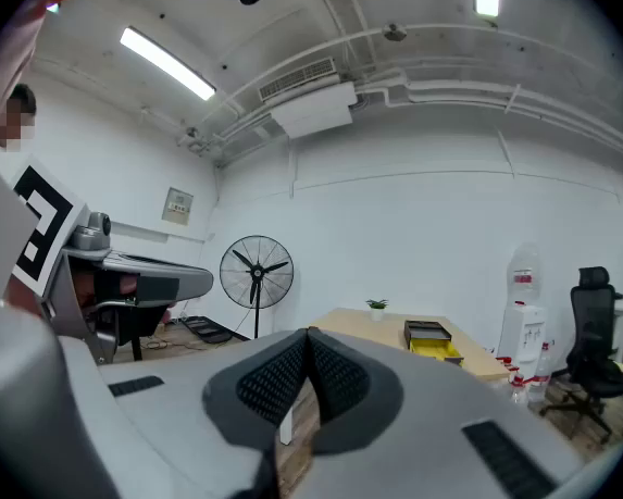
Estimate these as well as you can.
Q: Which has the larger depth value, the spot at 189,190 or the spot at 224,111?
A: spot at 189,190
Q: Okay, the spot at 301,159 versus the spot at 308,297: which one's closer to the camera?
A: spot at 308,297
Q: Estimate how far from the lens the spot at 229,300 is. (Unit: metres)
A: 2.2
Q: whats closer to the camera the spot at 416,179 or the spot at 246,319
A: spot at 416,179
